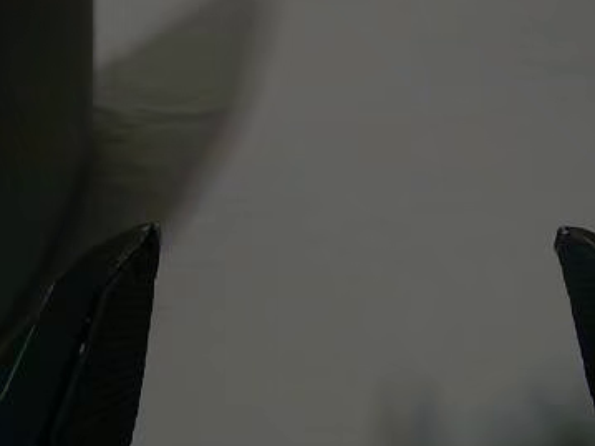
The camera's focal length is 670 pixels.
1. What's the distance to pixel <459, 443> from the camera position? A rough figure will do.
Approximately 36 centimeters.
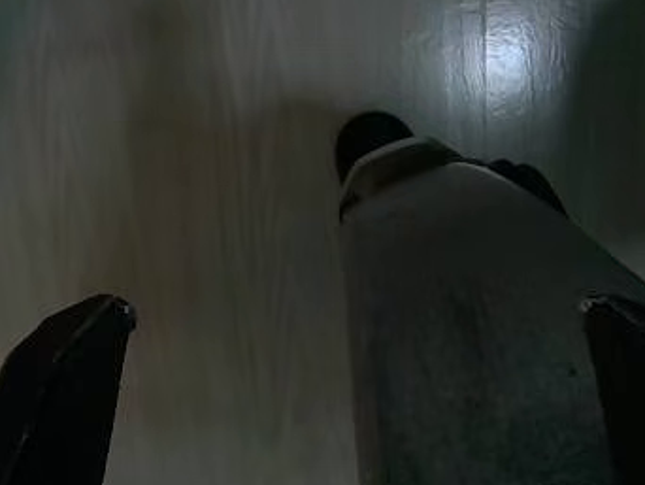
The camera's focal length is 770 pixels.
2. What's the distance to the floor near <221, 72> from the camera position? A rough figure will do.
Approximately 57 centimeters.
